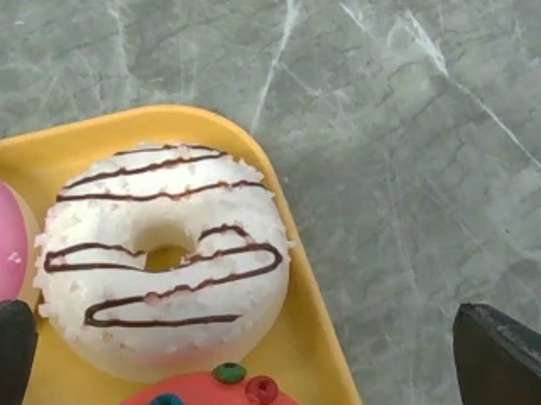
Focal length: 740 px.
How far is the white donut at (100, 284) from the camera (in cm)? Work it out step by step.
True span ≈ 6.7 cm
Edge pixels: (35, 287), (285, 233)
Span in the image = sqrt((285 - 35)^2 + (287 - 233)^2) = 256 px
Distance from the camera = focal length * true span / span in the image = 740 * 6.7 / 256 = 19.4 cm
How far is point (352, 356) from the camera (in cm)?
21.3
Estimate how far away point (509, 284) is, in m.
0.225
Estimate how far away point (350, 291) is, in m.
0.223
